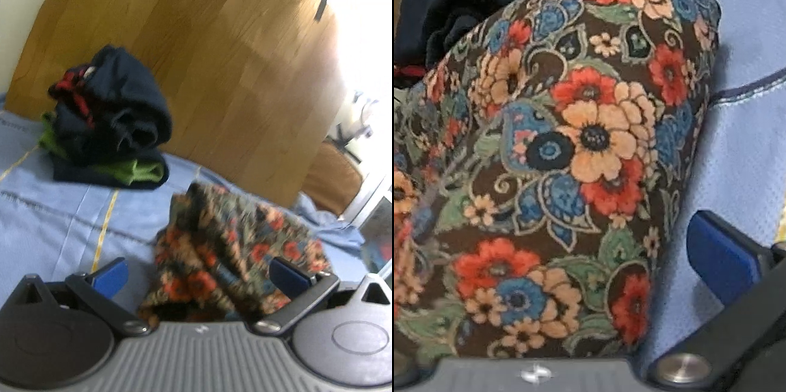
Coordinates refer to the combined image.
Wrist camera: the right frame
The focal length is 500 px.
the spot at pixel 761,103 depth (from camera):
20 centimeters
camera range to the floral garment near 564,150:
17 centimeters
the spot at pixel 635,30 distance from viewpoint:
19 centimeters
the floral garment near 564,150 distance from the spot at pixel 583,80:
3 centimeters
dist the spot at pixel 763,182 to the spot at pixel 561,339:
9 centimeters
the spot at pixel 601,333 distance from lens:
16 centimeters
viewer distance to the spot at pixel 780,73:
20 centimeters
